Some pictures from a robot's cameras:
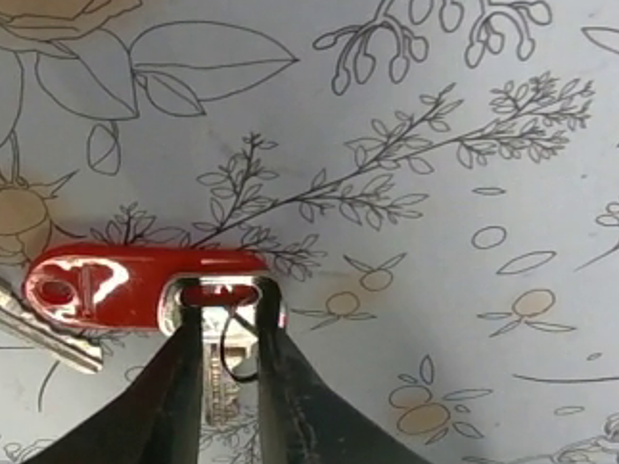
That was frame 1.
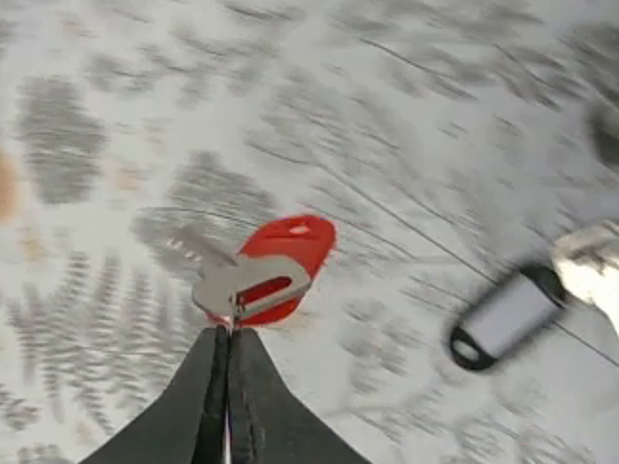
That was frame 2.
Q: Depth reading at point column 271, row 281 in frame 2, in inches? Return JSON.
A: {"answer_in": 6.4}
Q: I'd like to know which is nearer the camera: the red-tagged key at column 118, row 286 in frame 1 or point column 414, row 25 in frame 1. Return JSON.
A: {"answer": "point column 414, row 25 in frame 1"}
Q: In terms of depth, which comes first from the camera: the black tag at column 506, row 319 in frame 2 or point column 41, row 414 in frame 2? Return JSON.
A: {"answer": "black tag at column 506, row 319 in frame 2"}
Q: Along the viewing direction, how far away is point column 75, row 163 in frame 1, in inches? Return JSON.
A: {"answer_in": 5.0}
